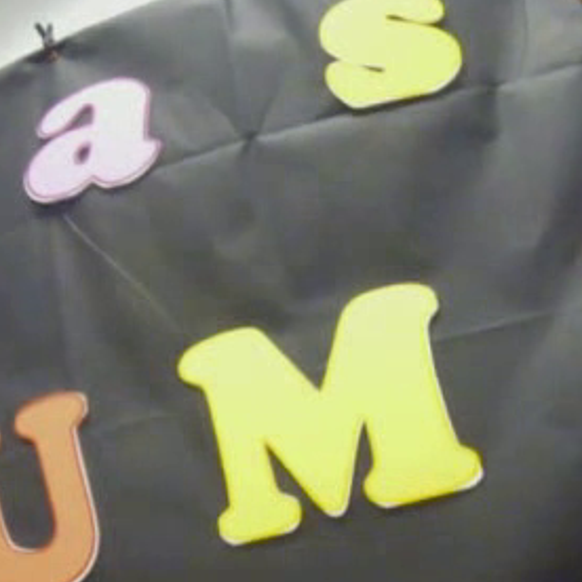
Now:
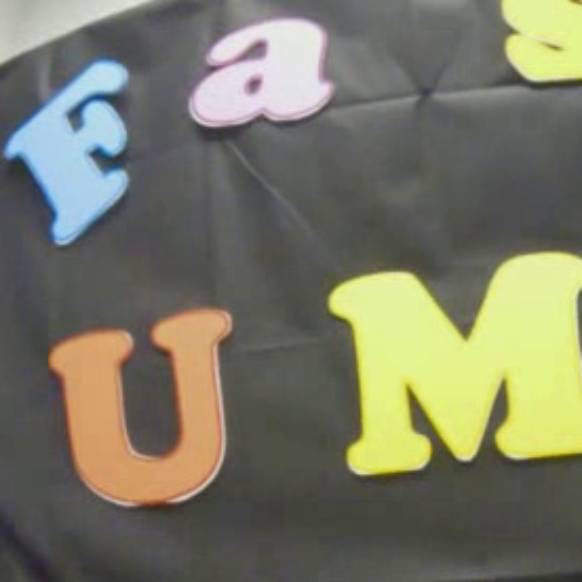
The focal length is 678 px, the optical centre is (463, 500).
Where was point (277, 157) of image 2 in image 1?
[112, 224]
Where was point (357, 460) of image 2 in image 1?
[229, 529]
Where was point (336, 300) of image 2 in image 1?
[185, 366]
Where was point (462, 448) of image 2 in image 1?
[332, 502]
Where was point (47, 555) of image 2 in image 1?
out of view
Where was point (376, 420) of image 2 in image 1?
[241, 485]
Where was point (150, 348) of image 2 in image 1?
[15, 439]
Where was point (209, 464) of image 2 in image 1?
[87, 550]
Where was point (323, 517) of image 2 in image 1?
out of view
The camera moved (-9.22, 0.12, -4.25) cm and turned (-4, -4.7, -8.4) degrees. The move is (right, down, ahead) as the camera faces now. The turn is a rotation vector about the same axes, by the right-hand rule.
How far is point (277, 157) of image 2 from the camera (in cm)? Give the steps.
Match in image 1: (112, 224)
Lens distortion: too large to triangulate
Estimated depth: about 84.0 cm
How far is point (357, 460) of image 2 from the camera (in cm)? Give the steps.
Match in image 1: (229, 529)
Lens distortion: too large to triangulate
Estimated depth: about 93.1 cm
